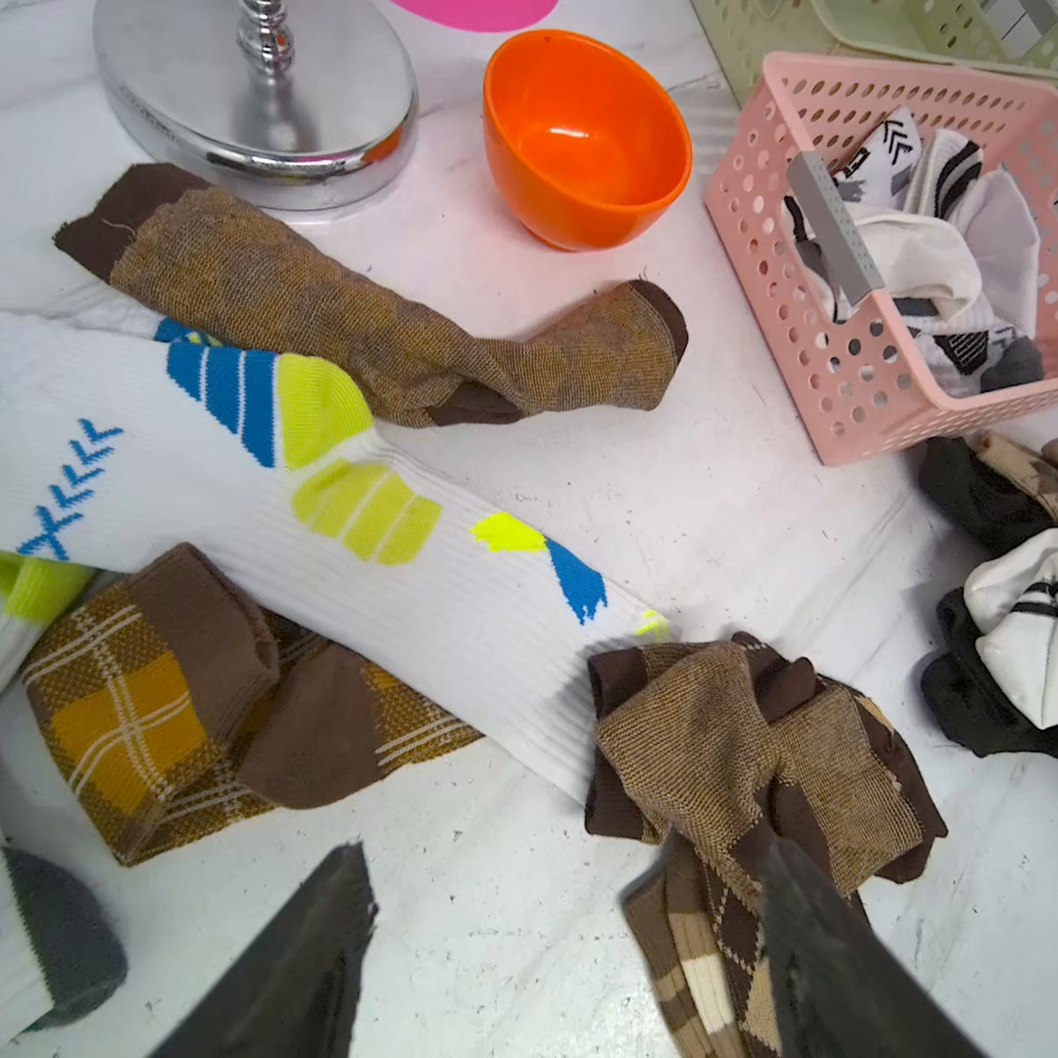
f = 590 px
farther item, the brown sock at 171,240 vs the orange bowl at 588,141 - the orange bowl
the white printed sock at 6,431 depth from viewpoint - 20cm
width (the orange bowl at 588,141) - 11cm
